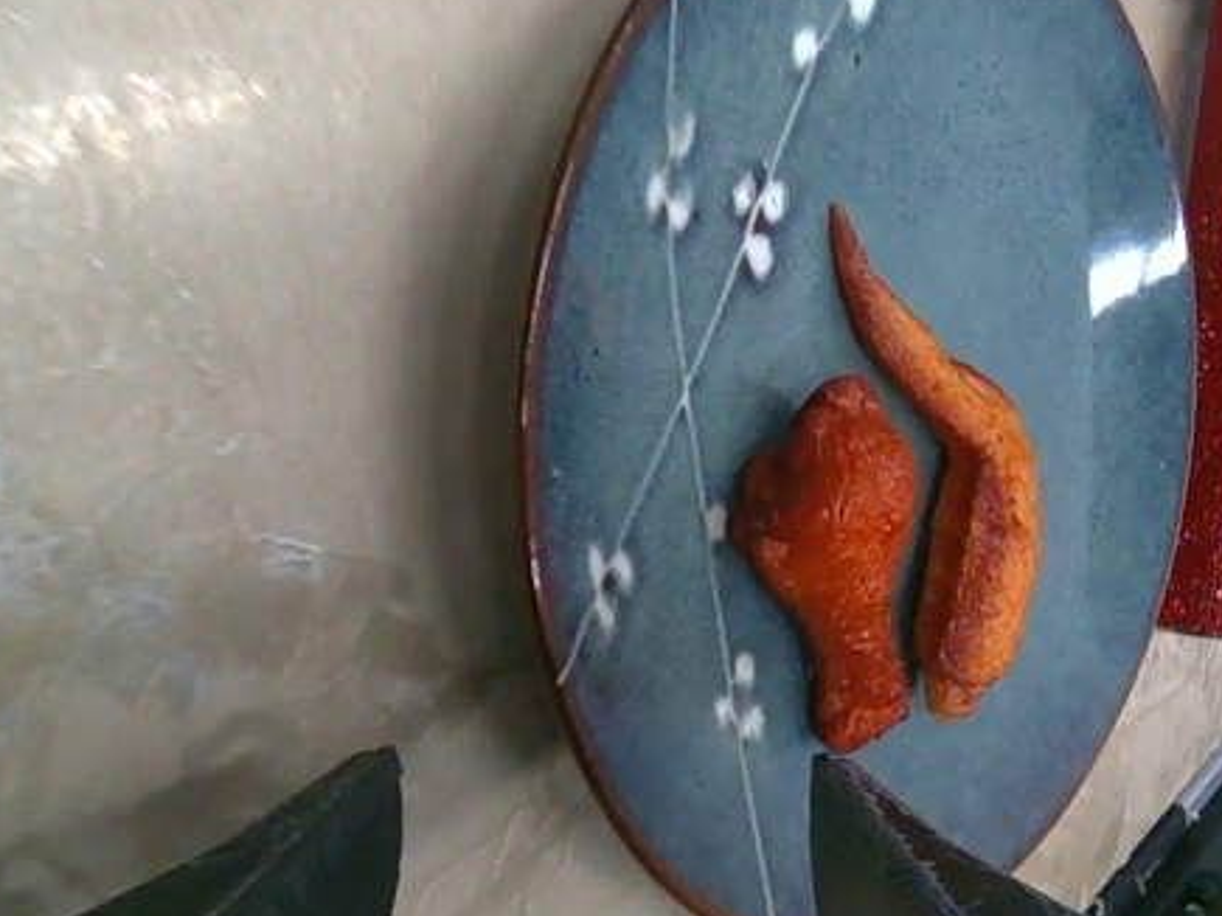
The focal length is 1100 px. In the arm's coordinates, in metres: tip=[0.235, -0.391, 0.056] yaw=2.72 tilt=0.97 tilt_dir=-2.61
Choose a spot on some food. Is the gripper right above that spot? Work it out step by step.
Food: at (827, 498)
Spot straight below the gripper: (446, 726)
Offset right in the image ~ 0.057 m
Offset up in the image ~ 0.037 m
Image right, in the arm's axes = (cos(yaw), sin(yaw)) = (cos(2.72), sin(2.72)) = (-0.912, 0.409)
Image up, in the arm's axes = (-sin(yaw), cos(yaw)) = (-0.409, -0.912)
Move = offset right * image right + offset up * image up = 0.057 * (-0.912, 0.409) + 0.037 * (-0.409, -0.912) = (-0.067, -0.010) m
Goal = tip + move = (0.235, -0.391) + (-0.067, -0.010) = (0.168, -0.401) m
Length of the move = sqrt((-0.067)**2 + (-0.010)**2) = 0.068 m
Lined up (within 0.02 m)? 0.068 >= 0.02, so no
